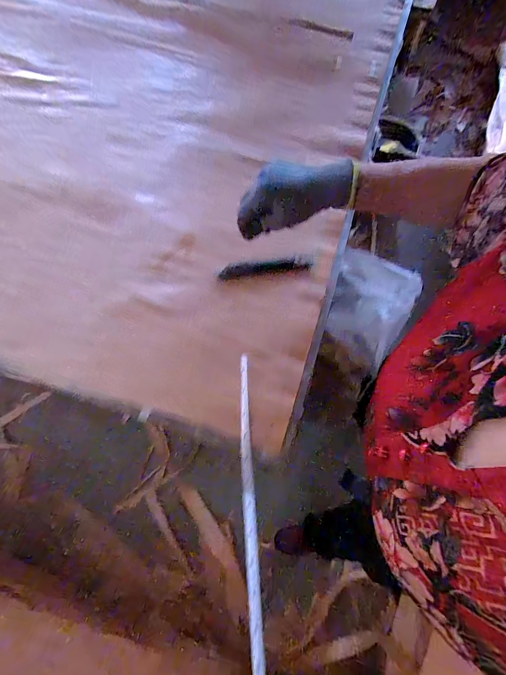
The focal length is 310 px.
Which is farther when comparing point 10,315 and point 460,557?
point 10,315

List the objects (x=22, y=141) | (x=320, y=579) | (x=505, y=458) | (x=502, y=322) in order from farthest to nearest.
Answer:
(x=22, y=141)
(x=320, y=579)
(x=502, y=322)
(x=505, y=458)

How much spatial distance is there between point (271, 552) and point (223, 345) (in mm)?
312

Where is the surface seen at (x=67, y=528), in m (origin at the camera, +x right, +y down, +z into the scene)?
(-0.600, 0.621, 1.004)

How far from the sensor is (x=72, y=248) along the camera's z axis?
0.52 m

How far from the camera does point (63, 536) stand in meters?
0.99

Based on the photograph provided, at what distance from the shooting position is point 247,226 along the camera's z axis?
1.328 ft

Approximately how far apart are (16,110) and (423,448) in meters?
0.86

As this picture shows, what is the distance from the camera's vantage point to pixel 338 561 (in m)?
0.44

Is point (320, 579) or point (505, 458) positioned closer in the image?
point (505, 458)

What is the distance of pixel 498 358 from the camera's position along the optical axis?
0.678 feet

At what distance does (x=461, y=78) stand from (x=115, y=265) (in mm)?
1963

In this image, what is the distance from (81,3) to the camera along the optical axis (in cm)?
63.2

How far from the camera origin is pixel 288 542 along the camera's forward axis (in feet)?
1.50

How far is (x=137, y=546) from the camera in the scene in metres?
1.02

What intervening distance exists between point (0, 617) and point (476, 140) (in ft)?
10.33

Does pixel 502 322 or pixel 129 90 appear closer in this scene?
pixel 502 322

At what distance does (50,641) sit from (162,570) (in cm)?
31.0

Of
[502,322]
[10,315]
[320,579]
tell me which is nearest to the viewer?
[502,322]

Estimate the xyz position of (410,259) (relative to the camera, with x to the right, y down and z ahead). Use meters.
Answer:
(0.301, -0.149, 0.593)

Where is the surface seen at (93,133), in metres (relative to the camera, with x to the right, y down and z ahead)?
(-0.303, -0.386, 0.587)

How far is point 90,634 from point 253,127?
1.44 metres

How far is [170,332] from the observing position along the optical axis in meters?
0.49
